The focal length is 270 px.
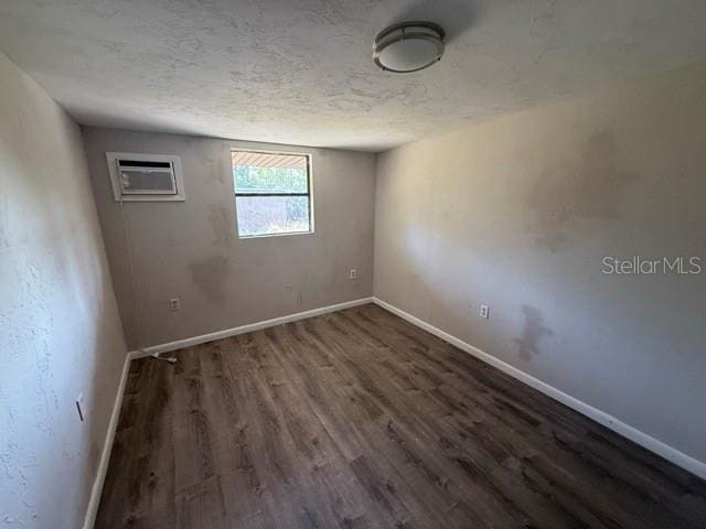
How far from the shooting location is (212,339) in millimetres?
2957

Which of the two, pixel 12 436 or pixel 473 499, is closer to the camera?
pixel 12 436

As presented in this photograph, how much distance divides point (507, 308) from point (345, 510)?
188 cm

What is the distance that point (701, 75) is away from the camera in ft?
4.36

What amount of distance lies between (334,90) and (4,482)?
2.06 m

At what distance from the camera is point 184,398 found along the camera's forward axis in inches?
82.7

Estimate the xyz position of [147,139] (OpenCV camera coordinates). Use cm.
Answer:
(-182, -111, 240)

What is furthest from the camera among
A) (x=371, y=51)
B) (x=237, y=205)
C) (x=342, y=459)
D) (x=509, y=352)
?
(x=237, y=205)

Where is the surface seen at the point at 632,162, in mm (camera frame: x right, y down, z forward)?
(1615, -589, 1565)

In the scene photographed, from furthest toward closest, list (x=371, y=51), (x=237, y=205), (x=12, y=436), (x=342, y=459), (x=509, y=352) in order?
(x=237, y=205)
(x=509, y=352)
(x=342, y=459)
(x=371, y=51)
(x=12, y=436)

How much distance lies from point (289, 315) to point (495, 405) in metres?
2.37

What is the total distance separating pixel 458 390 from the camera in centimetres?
217

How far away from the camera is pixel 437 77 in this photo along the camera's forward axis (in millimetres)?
1452

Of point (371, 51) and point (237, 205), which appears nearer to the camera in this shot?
point (371, 51)

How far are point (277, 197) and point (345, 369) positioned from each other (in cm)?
205

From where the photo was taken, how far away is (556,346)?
80.0 inches

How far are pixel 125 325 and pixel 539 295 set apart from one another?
11.9 feet

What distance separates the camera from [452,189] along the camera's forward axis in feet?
8.74

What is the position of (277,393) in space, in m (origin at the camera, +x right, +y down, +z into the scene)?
(-0.60, 1.03, 2.15)

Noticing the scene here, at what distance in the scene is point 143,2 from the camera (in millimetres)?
875

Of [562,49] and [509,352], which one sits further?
[509,352]

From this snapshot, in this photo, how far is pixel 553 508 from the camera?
1.34 m

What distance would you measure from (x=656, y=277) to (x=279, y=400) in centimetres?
255
